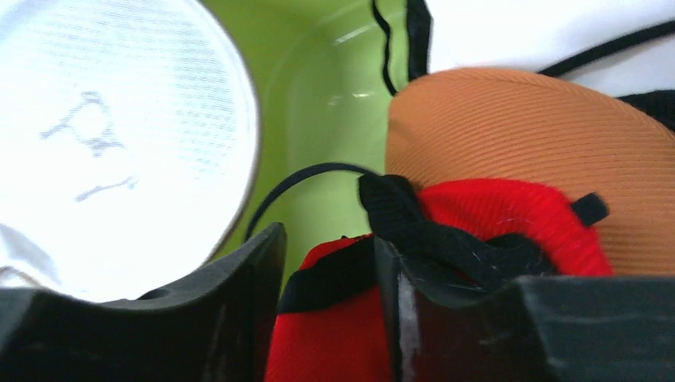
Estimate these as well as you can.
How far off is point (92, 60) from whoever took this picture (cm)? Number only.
16.7
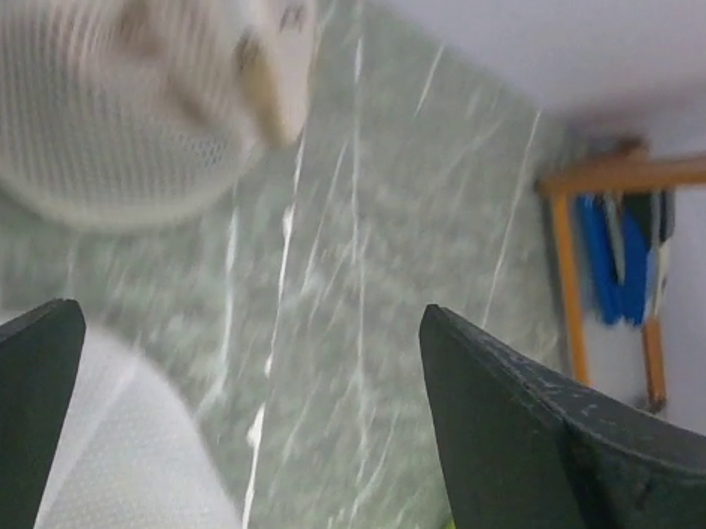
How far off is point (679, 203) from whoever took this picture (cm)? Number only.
77.3
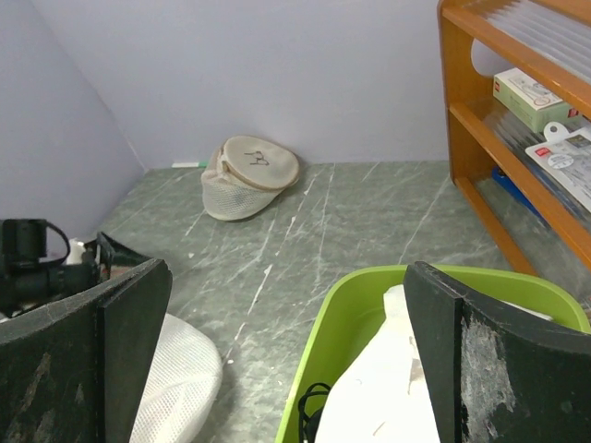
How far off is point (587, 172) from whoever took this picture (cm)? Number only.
40.3
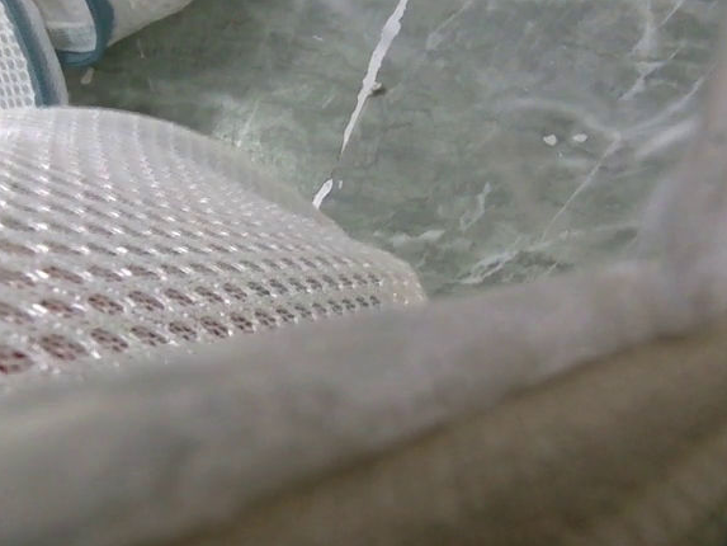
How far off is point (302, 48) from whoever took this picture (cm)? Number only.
20.5
